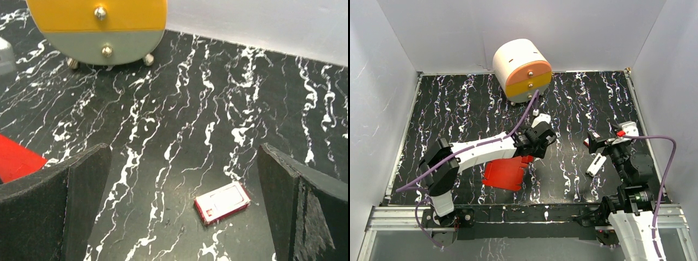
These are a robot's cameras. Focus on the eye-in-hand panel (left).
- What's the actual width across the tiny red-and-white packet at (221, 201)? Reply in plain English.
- It measures about 38 mm.
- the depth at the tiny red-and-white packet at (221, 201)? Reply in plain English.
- That's 367 mm.
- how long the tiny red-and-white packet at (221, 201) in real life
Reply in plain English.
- Looks like 75 mm.
